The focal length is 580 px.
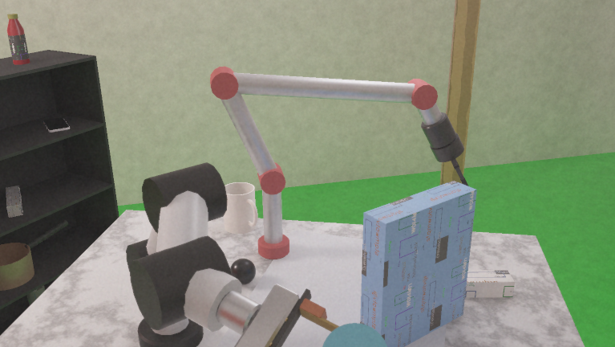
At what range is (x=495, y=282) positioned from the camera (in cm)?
119.4

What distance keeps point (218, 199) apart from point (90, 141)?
1.495m

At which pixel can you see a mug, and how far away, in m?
(240,208), 1.450 m

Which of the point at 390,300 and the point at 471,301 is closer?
the point at 390,300

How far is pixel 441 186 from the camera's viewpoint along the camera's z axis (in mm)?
1064

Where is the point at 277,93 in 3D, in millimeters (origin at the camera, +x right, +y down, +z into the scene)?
(-64, -168, 1225)

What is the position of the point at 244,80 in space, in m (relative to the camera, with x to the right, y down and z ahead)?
(-0.130, -0.192, 1.200)

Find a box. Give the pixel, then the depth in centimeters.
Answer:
(416, 263), 100.9 centimeters

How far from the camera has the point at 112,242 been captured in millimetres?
1436

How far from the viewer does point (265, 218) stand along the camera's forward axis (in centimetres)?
133.5

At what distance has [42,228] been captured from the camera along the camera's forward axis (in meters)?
2.276

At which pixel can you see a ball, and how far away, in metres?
(243, 271), 1.229 metres

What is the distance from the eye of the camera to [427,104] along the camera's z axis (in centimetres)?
128.5

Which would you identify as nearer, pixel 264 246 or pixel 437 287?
pixel 437 287

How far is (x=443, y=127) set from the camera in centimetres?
131.1

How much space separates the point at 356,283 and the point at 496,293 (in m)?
0.289

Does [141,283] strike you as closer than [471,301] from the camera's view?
Yes

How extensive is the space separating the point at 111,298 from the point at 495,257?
34.04 inches

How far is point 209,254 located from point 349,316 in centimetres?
50.7

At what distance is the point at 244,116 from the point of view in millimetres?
1226
